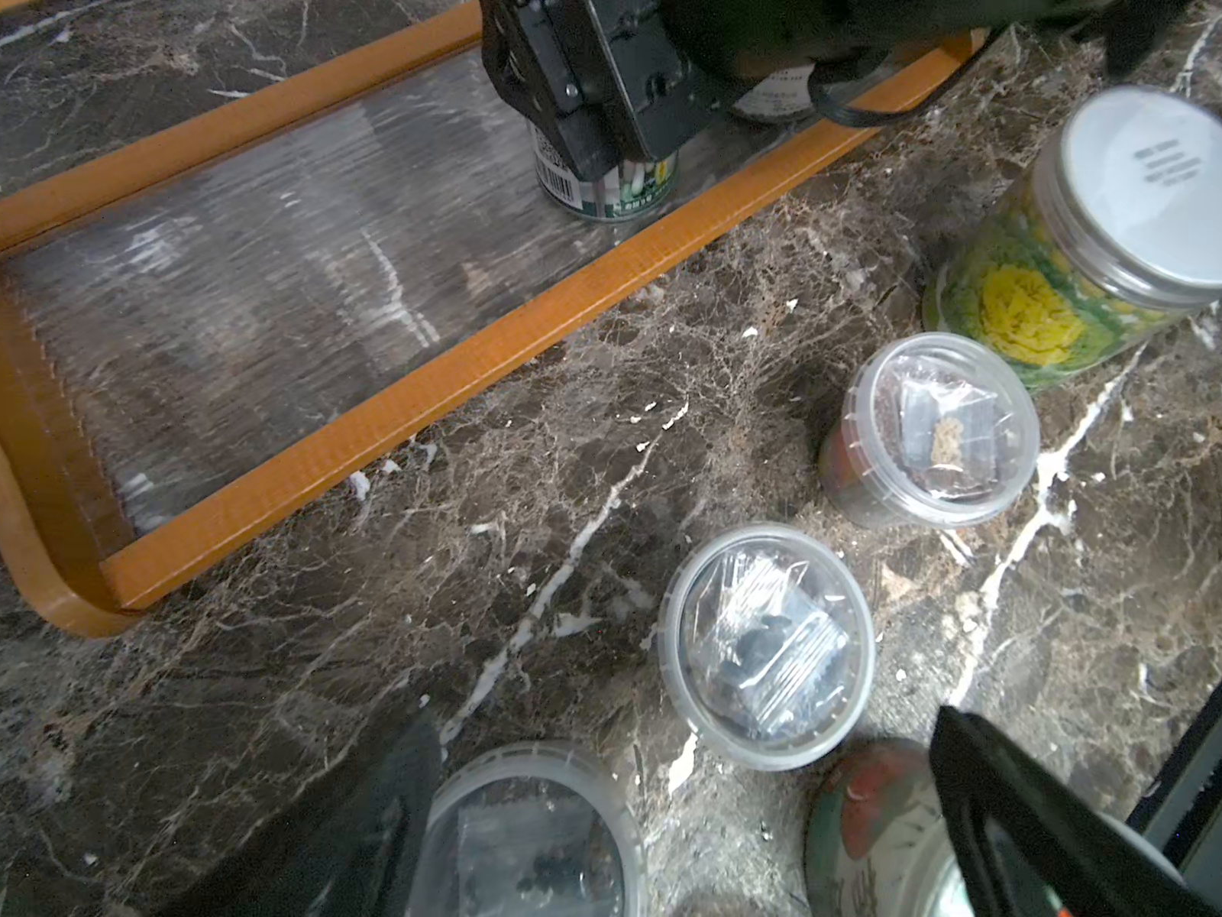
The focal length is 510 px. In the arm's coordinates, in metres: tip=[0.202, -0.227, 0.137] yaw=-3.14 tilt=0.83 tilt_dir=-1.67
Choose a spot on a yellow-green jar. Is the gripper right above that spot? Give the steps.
Yellow-green jar: at (1116, 230)
Where the gripper would land: (665, 702)
Offset right in the image ≈ 0.152 m
Offset up in the image ≈ 0.141 m
Image right, in the arm's axes = (cos(yaw), sin(yaw)) = (cos(-3.14), sin(-3.14)) = (-1.000, -0.002)
Image up, in the arm's axes = (-sin(yaw), cos(yaw)) = (0.002, -1.000)
Move = offset right × image right + offset up × image up = 0.152 × (-1.000, -0.002) + 0.141 × (0.002, -1.000) = (-0.152, -0.141) m
Target = tip + move = (0.202, -0.227) + (-0.152, -0.141) = (0.050, -0.368) m
Length of the move = √((-0.152)² + (-0.141)²) = 0.207 m
Lined up (within 0.02 m)? 0.207 ≥ 0.02, so no
